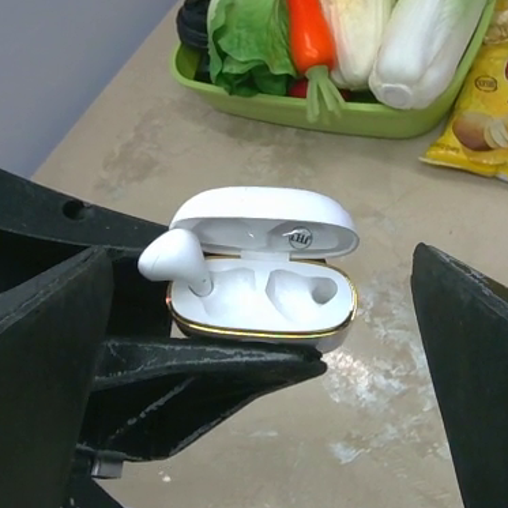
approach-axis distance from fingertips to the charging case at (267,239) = 0.6 cm.
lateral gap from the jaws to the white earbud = 2.3 cm left.
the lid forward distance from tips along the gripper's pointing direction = 0.5 cm.
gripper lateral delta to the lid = 0.9 cm right.
